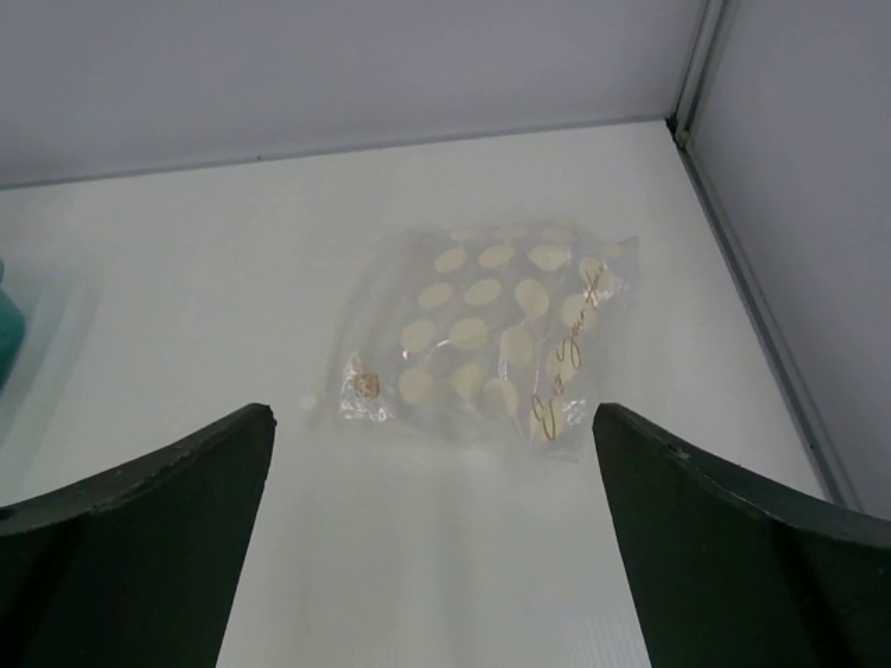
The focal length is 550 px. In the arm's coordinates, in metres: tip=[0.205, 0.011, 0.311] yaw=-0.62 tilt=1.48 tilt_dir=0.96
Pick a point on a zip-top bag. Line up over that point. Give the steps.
Zip-top bag: pixel (487, 327)
Spot straight below the gripper: (476, 602)
Offset right in the image ≈ 0.021 m
Offset up in the image ≈ 0.246 m
Image right, in the arm's axes = (cos(yaw), sin(yaw)) = (cos(-0.62), sin(-0.62)) = (0.814, -0.581)
Image up, in the arm's axes = (-sin(yaw), cos(yaw)) = (0.581, 0.814)
Move = offset right × image right + offset up × image up = 0.021 × (0.814, -0.581) + 0.246 × (0.581, 0.814) = (0.160, 0.188) m
Goal = tip + move = (0.205, 0.011) + (0.160, 0.188) = (0.365, 0.199) m
Distance to move = √(0.160² + 0.188²) = 0.247 m
Lined up to begin with (within 0.02 m)? 0.247 ≥ 0.02, so no
